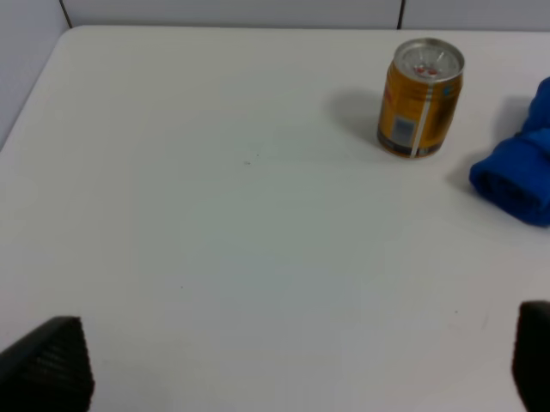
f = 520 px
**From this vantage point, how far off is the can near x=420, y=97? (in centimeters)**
Roughly 44.9 cm

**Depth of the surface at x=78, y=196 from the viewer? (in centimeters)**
Roughly 46.8 cm

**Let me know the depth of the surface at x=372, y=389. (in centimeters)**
Roughly 36.2 cm

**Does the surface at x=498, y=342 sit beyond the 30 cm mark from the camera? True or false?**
True

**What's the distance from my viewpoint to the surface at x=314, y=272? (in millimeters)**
Roughly 421 mm

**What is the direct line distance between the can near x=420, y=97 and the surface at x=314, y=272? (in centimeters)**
Roughly 17.6 cm

